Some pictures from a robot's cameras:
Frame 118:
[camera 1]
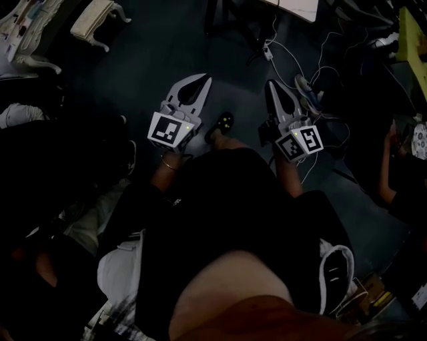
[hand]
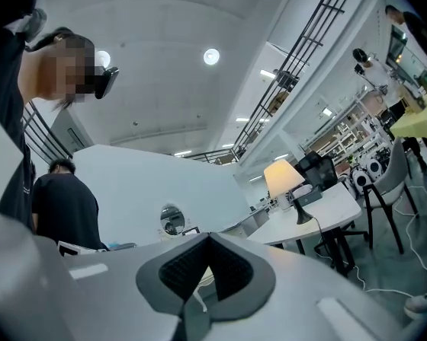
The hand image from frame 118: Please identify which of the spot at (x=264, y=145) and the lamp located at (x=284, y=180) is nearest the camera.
the lamp located at (x=284, y=180)
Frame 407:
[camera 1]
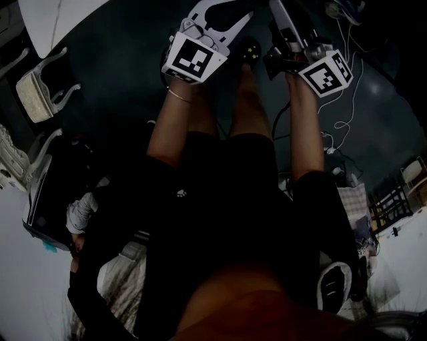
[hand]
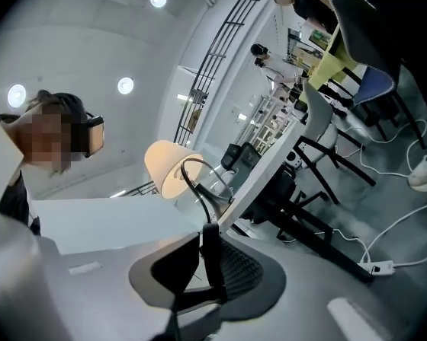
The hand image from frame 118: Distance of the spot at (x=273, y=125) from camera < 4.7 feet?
no
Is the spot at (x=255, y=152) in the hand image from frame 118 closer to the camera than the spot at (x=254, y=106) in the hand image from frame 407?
no
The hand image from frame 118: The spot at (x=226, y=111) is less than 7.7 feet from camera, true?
no
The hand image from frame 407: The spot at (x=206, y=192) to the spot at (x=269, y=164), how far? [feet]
0.9 feet
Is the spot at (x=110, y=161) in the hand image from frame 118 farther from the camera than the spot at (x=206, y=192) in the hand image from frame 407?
yes
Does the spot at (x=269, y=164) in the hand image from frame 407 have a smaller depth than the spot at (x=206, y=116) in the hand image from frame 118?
yes
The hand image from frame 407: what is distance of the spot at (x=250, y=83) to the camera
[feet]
11.0 feet
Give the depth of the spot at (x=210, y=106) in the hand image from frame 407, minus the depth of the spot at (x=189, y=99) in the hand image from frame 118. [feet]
-5.1 feet
